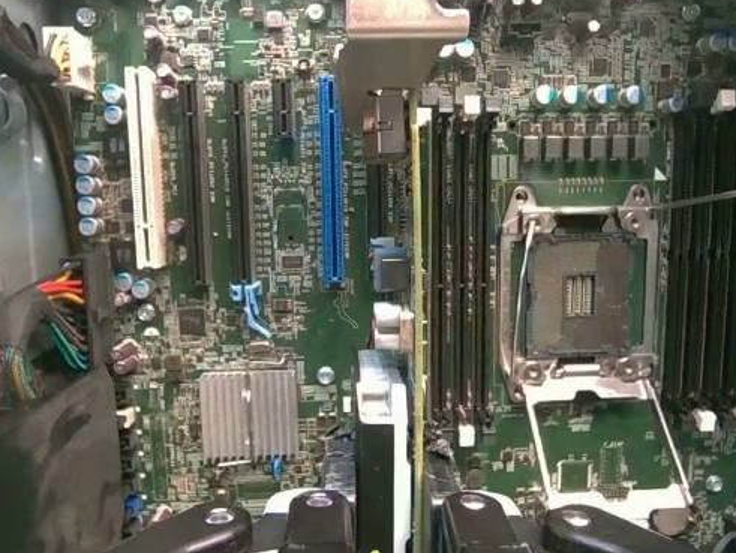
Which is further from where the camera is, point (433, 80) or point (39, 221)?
point (433, 80)

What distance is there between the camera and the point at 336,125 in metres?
0.26

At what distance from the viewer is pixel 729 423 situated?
0.918 feet

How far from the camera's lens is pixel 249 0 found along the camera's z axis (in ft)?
0.84

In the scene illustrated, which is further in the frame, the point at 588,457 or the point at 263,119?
the point at 588,457

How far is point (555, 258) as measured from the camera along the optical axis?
278 millimetres

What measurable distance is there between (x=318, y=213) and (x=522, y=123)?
0.10 metres

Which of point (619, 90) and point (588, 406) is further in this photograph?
point (588, 406)

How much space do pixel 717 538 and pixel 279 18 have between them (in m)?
0.34

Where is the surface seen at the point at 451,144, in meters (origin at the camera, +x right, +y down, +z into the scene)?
(0.038, -0.060, 0.267)

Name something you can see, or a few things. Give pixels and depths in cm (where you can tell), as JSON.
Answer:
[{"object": "finned silver heatsink", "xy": [249, 417], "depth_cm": 27.8}, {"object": "gpu", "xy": [387, 420]}, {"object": "motherboard", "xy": [270, 285], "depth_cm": 27.4}, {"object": "empty CPU socket", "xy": [582, 285], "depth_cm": 28.2}]

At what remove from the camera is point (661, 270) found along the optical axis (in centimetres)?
28.4

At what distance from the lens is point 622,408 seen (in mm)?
293

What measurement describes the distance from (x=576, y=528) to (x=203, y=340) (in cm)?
21.1

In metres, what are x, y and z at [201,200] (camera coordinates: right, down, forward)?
(-0.075, -0.034, 0.264)

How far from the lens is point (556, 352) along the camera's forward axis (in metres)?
0.28

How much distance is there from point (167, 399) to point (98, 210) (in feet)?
0.30

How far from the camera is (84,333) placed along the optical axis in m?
0.25
